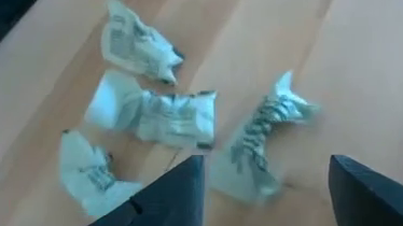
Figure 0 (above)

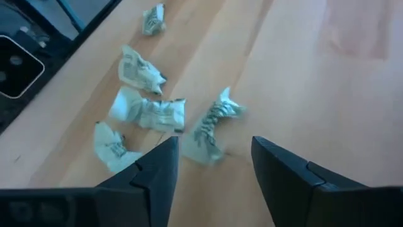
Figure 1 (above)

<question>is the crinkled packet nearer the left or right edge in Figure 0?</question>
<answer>Left.</answer>
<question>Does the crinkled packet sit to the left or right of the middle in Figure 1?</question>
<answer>Left.</answer>
